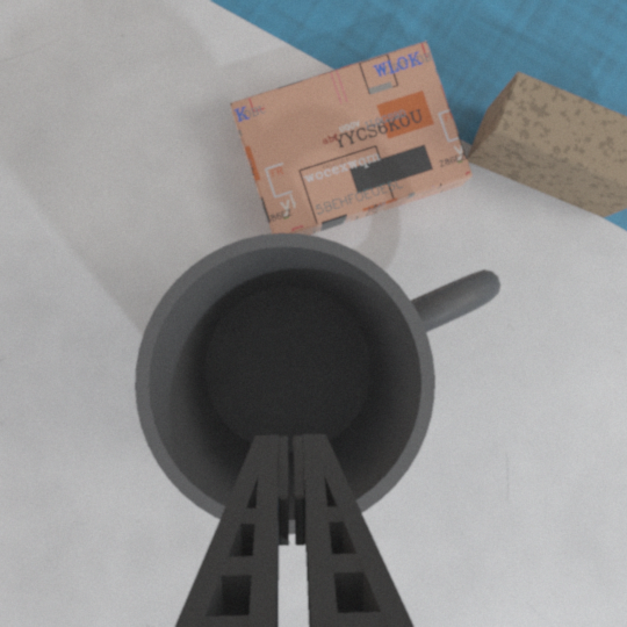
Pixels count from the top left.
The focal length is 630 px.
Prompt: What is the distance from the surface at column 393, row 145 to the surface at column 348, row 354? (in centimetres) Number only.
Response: 8.6

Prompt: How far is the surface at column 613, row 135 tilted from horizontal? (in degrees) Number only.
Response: 0

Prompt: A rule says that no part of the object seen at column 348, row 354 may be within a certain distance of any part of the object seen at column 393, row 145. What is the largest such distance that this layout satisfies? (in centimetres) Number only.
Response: 1.4

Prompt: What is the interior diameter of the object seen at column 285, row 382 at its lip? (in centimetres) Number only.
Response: 7.2

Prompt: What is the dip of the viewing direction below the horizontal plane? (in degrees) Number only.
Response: 87

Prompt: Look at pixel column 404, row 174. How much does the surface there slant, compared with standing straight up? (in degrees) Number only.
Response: 90

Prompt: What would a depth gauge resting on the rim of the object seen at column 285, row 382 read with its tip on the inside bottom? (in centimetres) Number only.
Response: 9.3

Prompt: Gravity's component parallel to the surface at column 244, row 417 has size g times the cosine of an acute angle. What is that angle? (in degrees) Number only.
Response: 90

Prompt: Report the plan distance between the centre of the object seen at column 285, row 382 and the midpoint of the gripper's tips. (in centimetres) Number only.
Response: 1.2

